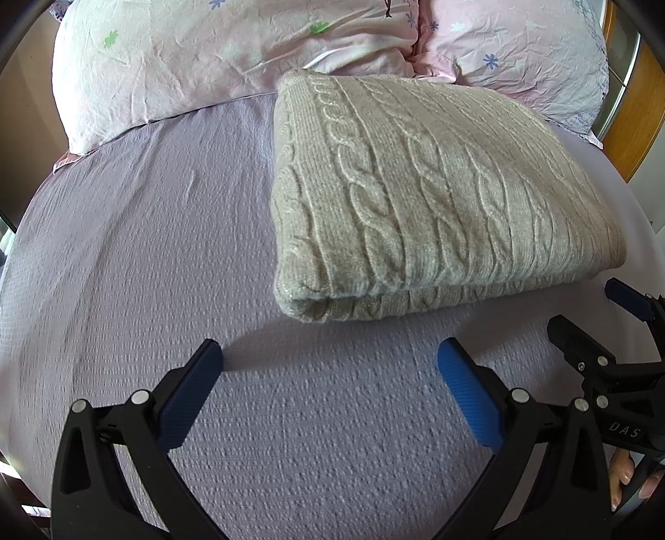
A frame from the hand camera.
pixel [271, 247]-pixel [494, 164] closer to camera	Pixel [494, 164]
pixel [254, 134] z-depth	19 centimeters
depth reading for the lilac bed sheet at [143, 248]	13 centimeters
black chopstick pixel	Not found
